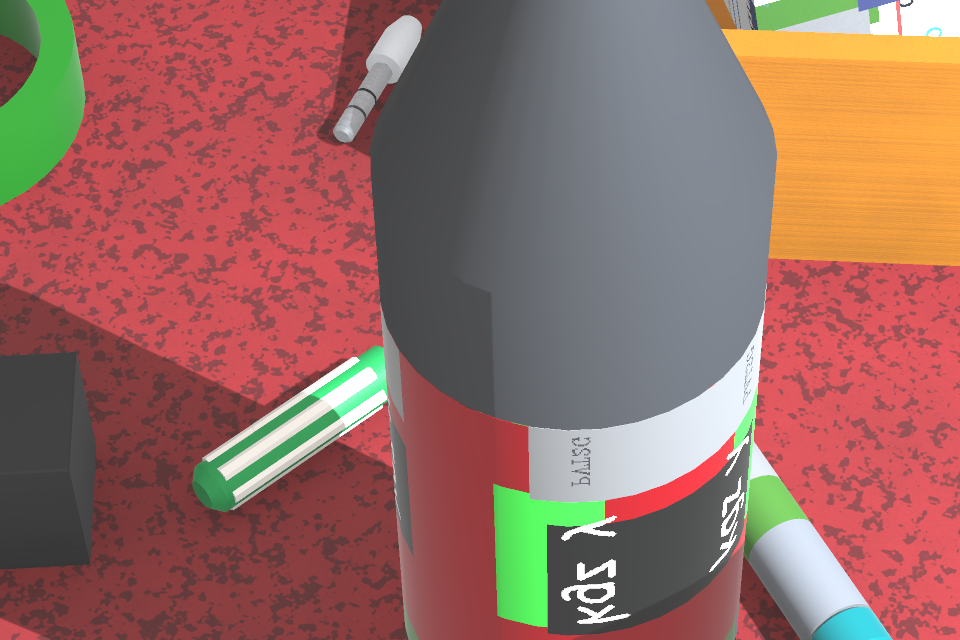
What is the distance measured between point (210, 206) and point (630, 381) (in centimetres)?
28.2

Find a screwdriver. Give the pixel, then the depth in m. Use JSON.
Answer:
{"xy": [292, 432], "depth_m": 0.674}

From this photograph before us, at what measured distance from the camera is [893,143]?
69.3 cm

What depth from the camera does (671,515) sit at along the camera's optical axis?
526 mm

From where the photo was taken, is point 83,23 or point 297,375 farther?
point 83,23

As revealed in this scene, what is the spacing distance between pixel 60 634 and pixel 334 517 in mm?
75

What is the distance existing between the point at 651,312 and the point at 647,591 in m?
0.086

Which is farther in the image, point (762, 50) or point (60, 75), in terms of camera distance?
point (60, 75)

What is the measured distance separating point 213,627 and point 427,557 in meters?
0.116

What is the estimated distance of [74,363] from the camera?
25.95 inches

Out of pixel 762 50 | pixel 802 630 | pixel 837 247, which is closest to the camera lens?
pixel 802 630

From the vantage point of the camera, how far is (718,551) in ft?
1.807

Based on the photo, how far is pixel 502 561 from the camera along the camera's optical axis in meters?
0.534

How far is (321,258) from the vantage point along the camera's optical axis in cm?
73.3

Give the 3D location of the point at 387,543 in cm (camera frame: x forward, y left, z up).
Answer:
(66.8, 2.3, -5.6)

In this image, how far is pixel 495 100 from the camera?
1.506ft

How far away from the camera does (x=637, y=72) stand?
455mm

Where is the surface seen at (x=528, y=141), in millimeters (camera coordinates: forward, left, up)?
(459, -8, 31)
